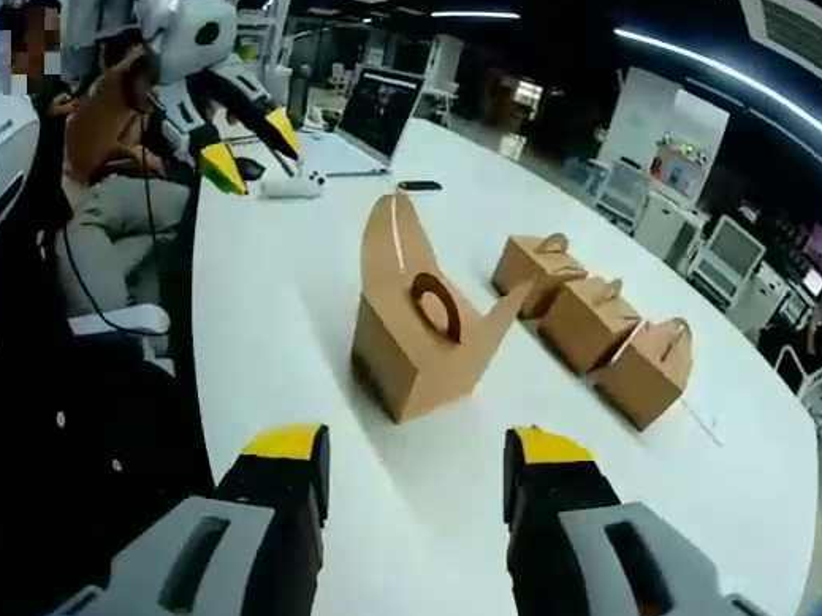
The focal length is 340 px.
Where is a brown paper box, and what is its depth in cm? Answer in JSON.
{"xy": [425, 346], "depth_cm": 26.0}
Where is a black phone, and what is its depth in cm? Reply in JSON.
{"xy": [434, 184], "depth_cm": 79.8}
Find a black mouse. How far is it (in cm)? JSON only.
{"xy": [252, 168], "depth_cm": 63.3}
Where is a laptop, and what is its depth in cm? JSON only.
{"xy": [385, 95], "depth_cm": 82.0}
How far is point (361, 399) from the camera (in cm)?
29.7
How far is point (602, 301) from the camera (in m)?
0.380
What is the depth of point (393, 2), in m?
4.316
